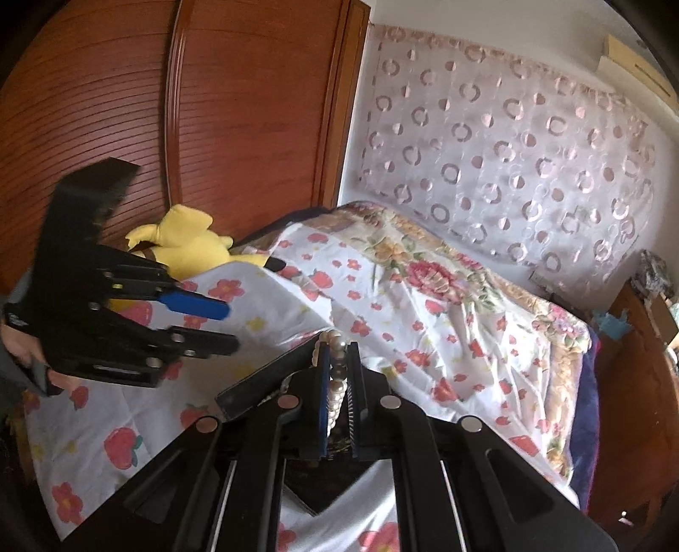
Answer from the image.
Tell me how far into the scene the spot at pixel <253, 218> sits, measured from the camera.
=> Roughly 1013mm from the viewpoint.
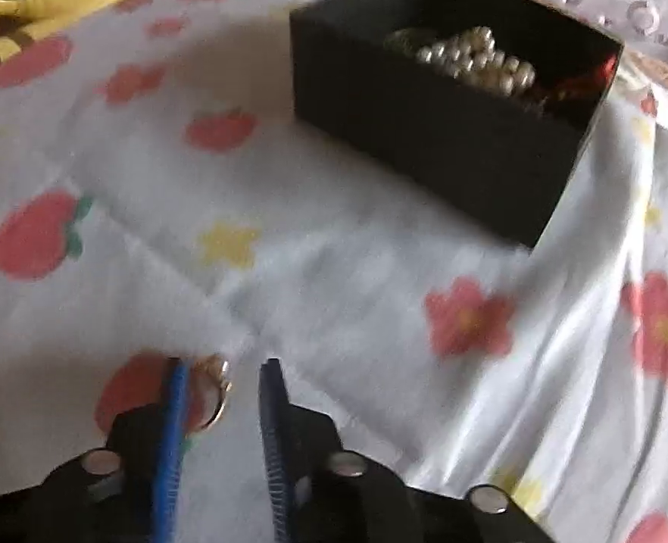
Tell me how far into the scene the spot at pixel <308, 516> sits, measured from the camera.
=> Roughly 73mm from the viewpoint.
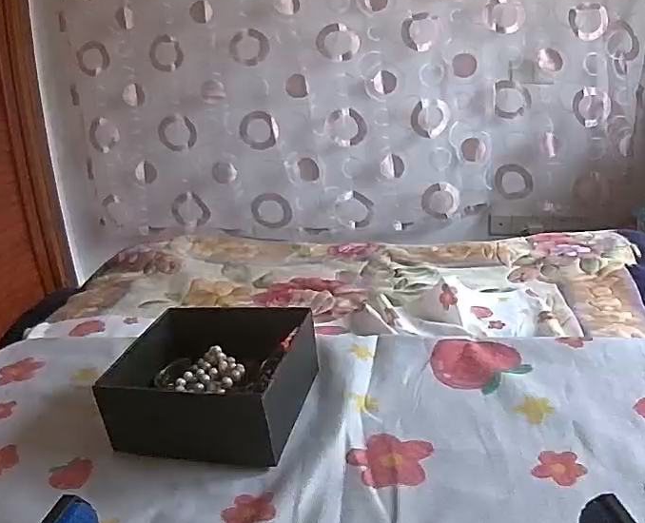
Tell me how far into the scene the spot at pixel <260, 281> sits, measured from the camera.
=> Roughly 1412mm from the viewpoint.
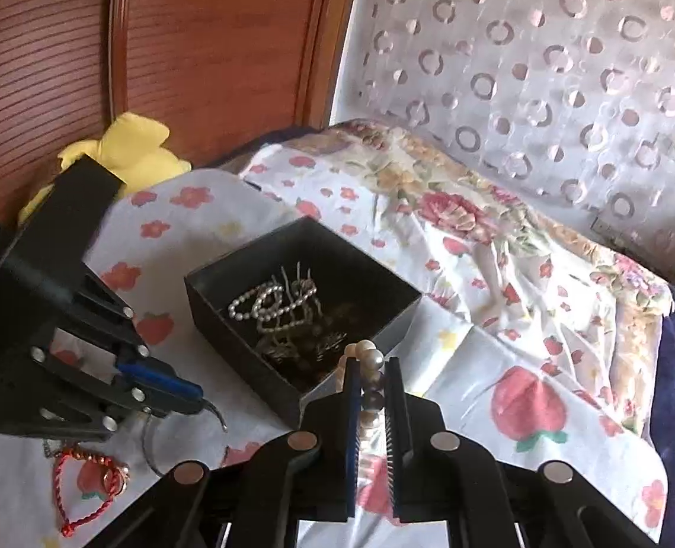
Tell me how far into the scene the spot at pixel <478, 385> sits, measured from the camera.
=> Roughly 280mm from the viewpoint.
